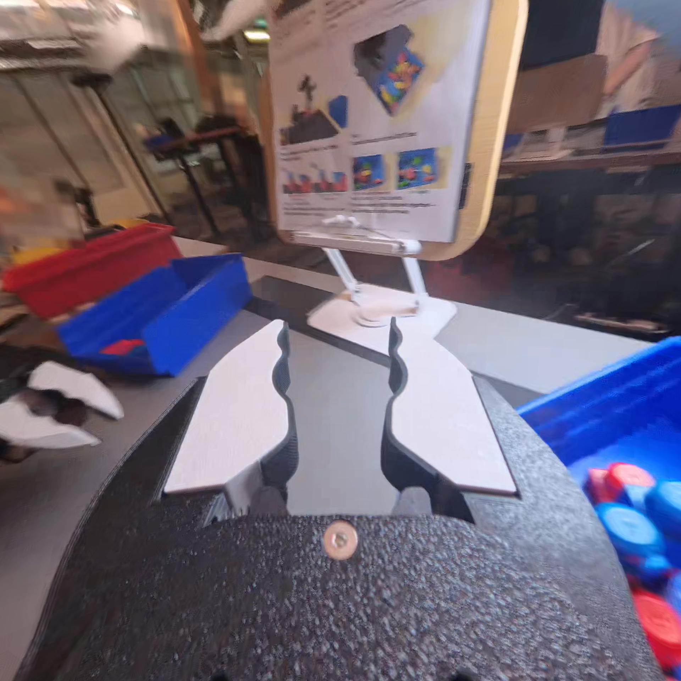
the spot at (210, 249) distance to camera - 0.97 metres.
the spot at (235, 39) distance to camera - 4.48 metres.
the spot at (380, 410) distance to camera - 0.35 metres.
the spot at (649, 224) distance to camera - 1.99 metres.
